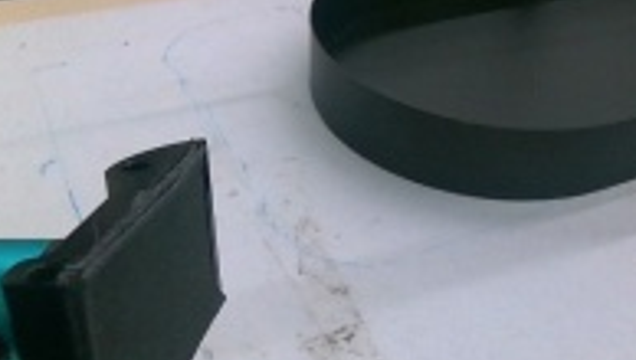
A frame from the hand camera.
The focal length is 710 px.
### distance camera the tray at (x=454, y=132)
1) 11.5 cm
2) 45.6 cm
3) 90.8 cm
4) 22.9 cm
4)

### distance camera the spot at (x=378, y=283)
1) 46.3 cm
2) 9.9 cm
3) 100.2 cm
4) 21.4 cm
4)

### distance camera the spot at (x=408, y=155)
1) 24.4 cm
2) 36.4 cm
1)

